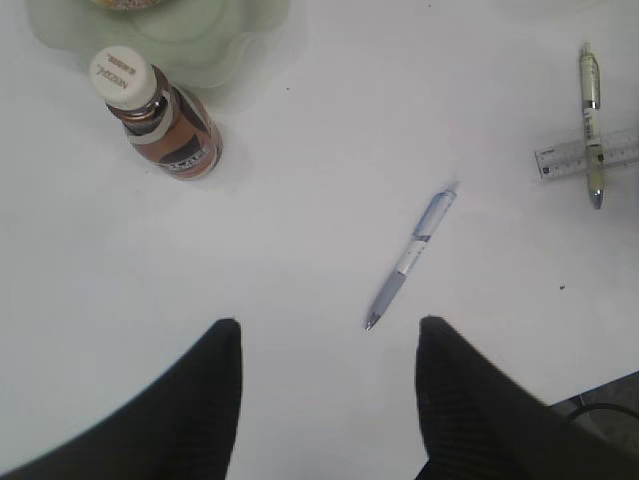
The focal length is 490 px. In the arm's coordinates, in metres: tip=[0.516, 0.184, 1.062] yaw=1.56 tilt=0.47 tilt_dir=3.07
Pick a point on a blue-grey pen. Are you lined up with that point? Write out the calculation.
Blue-grey pen: at (442, 200)
Where the gripper would land: (314, 295)
Gap right in the image ~ 0.109 m
Gap up in the image ~ 0.082 m
Image right, in the arm's axes = (cos(yaw), sin(yaw)) = (cos(1.56), sin(1.56)) = (0.011, 1.000)
Image up, in the arm's axes = (-sin(yaw), cos(yaw)) = (-1.000, 0.011)
Move = gap right * image right + gap up * image up = 0.109 * (0.011, 1.000) + 0.082 * (-1.000, 0.011) = (-0.081, 0.110) m
Target = tip + move = (0.516, 0.184) + (-0.081, 0.110) = (0.435, 0.294) m
Distance to move = sqrt((-0.081)**2 + 0.110**2) = 0.137 m
Lined up (within 0.02 m)? 0.137 >= 0.02, so no
